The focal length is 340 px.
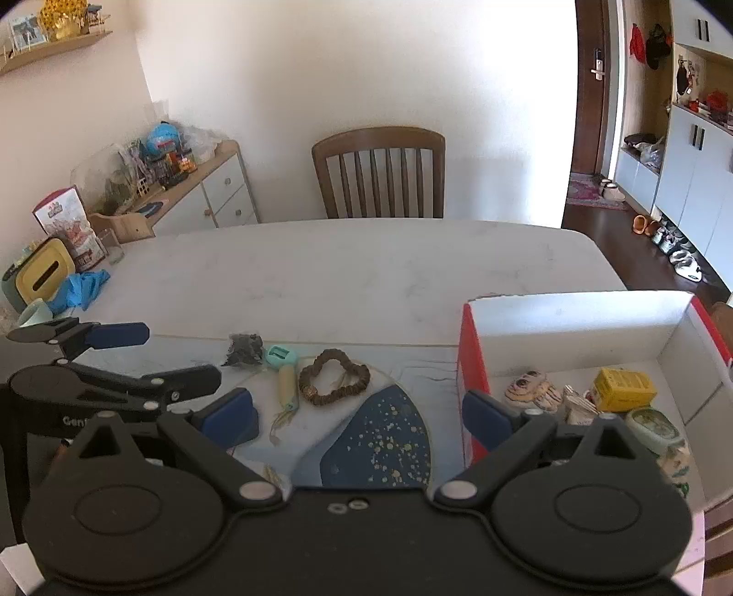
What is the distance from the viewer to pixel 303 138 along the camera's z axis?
3.660 feet

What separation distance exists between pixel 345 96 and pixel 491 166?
0.579 m

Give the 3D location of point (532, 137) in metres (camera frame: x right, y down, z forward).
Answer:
(0.619, -0.641, 0.998)

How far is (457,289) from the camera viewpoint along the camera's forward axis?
44.7 cm

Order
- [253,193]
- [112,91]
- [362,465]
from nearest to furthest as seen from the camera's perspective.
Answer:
[362,465], [112,91], [253,193]

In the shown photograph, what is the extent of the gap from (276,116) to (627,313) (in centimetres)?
120.9

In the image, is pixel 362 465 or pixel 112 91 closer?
pixel 362 465

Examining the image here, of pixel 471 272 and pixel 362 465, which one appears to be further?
pixel 471 272

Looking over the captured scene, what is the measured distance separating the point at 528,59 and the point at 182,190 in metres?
1.192

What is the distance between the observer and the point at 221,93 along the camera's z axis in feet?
3.243

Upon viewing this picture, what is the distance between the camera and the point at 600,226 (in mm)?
1839

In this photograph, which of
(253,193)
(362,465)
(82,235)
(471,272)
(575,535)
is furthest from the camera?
(253,193)

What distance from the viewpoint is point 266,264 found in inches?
21.53

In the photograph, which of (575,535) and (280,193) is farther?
(280,193)

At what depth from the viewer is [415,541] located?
4.5 centimetres

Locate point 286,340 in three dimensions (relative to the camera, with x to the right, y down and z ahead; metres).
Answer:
(-0.092, 0.032, 0.419)

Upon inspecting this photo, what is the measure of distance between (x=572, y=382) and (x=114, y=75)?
4.980 feet

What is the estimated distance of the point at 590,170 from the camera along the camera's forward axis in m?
2.296

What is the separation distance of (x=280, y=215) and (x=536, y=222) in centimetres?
106.2

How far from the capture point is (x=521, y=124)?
970 mm

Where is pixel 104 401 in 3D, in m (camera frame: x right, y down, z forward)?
(-0.111, 0.037, 0.114)

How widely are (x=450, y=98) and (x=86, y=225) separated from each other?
45.22 inches

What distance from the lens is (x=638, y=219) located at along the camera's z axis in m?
1.741
